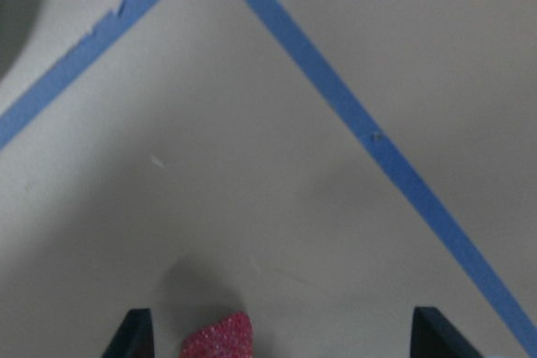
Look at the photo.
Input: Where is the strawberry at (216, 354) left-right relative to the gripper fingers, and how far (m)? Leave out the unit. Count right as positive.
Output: -0.025
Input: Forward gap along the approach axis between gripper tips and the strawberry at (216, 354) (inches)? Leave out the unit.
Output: 0.3
